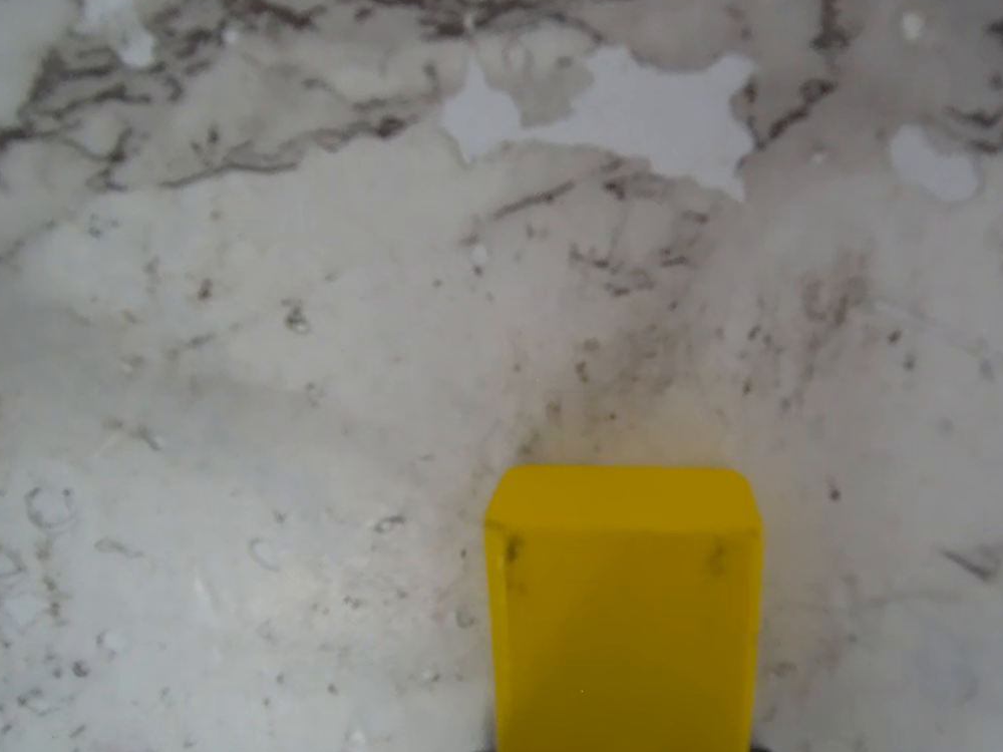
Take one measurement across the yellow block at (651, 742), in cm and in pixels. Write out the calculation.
Real size ≈ 2.8 cm
Endpoints: (497, 742), (748, 742)
Apparent size = 748 − 497 = 251 px
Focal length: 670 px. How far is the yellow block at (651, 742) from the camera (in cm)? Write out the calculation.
Depth = focal length × real size / apparent size = 670 × 2.8 / 251 = 7.5 cm
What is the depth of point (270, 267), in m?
0.078
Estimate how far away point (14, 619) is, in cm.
9.5
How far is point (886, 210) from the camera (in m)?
0.074
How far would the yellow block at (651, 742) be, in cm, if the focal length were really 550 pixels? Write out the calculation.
Depth = focal length × real size / apparent size = 550 × 2.8 / 251 = 6.1 cm
